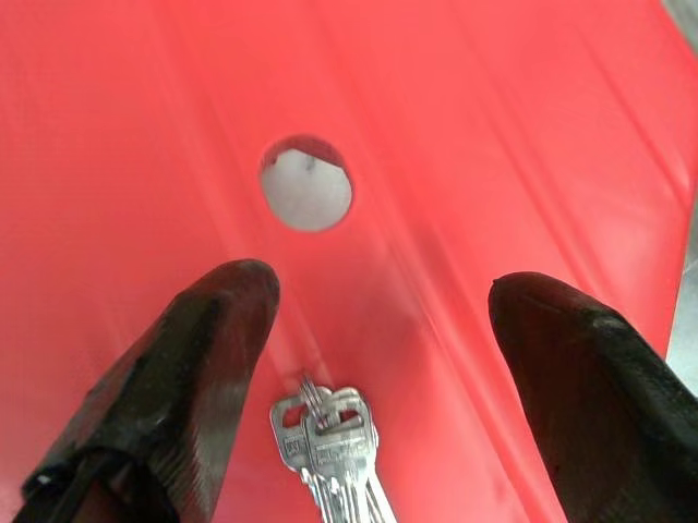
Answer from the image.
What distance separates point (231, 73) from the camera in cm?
14.7 cm
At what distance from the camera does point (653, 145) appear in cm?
15.5 cm
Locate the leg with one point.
Leg not found
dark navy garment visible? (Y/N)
N
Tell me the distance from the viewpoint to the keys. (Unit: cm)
11.6 cm
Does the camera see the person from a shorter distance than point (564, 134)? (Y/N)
Not visible
